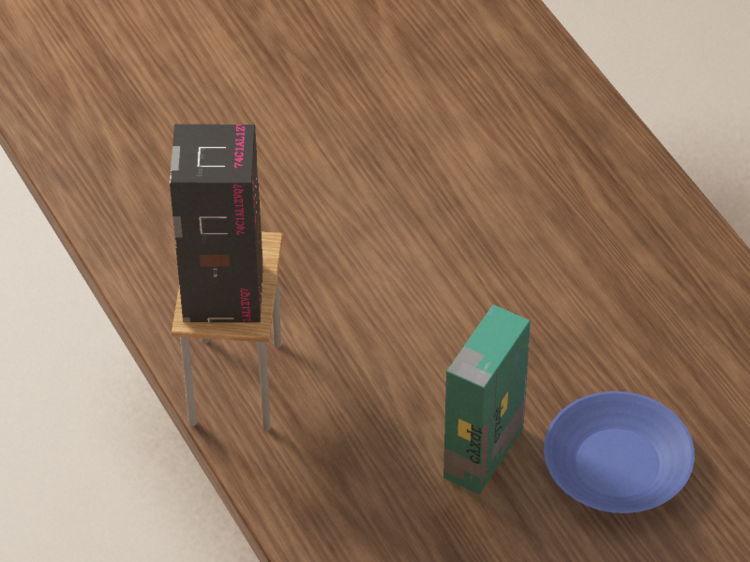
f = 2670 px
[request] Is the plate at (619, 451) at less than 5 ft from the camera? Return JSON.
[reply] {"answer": false}
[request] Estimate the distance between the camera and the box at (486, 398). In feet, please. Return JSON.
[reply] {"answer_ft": 8.2}
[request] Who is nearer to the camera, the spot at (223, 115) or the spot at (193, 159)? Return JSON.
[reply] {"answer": "spot at (193, 159)"}
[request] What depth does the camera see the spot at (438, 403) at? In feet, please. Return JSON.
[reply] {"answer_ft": 8.8}
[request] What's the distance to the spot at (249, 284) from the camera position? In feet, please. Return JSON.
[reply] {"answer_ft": 8.2}
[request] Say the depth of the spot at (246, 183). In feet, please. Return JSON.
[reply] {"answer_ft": 7.8}
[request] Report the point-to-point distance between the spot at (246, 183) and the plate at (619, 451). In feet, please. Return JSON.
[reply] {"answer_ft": 1.7}
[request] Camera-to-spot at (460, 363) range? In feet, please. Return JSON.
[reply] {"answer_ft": 8.2}
